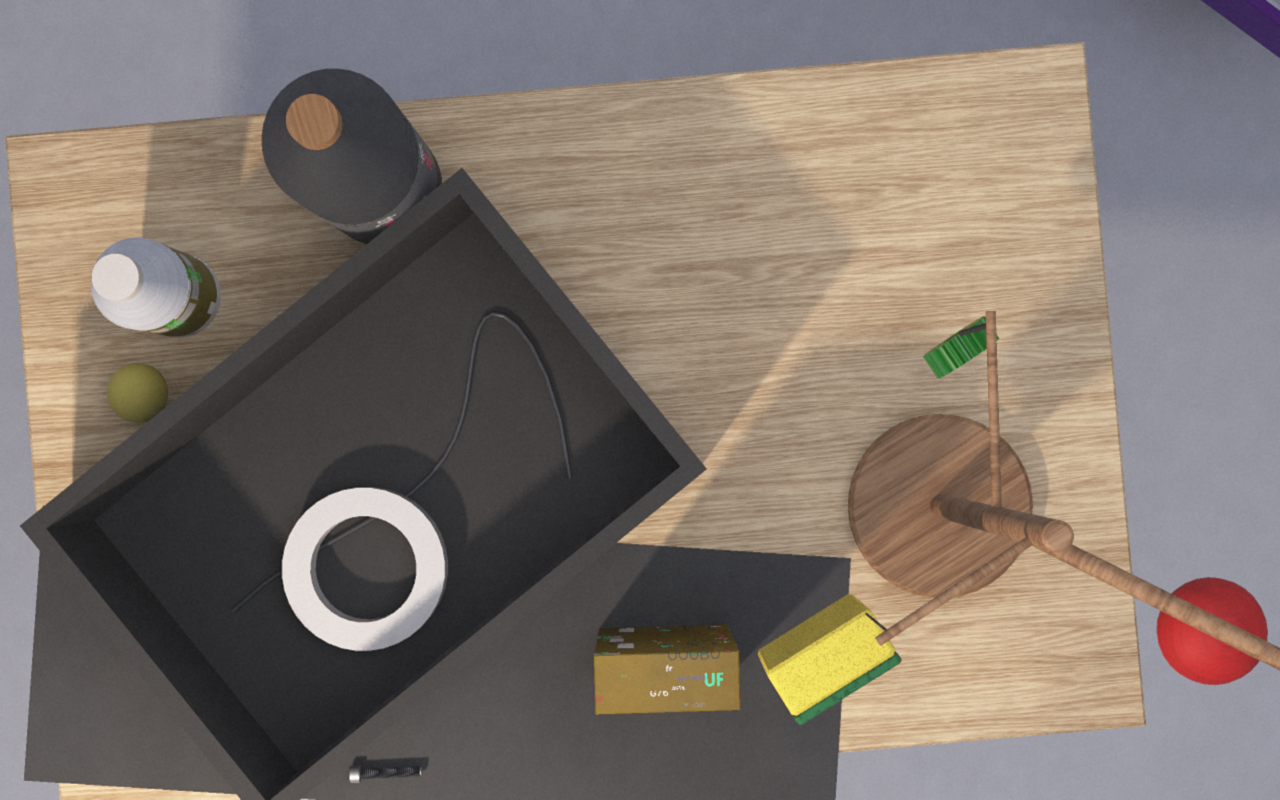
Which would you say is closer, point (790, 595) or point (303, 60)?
point (790, 595)

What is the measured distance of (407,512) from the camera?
141.1cm

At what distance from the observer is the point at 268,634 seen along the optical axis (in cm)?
143.8

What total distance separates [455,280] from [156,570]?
30.2cm

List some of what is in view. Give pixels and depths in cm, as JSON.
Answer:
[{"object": "bolt", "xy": [382, 772], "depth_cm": 143.0}, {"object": "ball", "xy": [137, 392], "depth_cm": 140.1}]

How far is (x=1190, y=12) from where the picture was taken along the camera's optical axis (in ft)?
7.442

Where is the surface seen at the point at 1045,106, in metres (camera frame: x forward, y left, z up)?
(1.447, -0.296, 0.214)

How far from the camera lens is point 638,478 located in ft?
4.724

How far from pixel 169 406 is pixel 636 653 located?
0.354m

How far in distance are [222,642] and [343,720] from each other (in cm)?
10.4

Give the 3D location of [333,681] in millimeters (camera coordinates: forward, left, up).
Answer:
(1438, 222, -204)

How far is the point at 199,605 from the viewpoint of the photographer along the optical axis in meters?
1.438

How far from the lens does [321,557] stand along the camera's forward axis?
143.9 cm

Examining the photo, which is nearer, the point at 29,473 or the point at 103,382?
the point at 103,382

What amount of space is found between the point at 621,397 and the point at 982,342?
0.275 metres

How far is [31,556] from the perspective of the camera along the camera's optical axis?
225.8 centimetres

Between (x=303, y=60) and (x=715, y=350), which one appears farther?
(x=303, y=60)

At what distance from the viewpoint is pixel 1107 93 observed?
2267mm
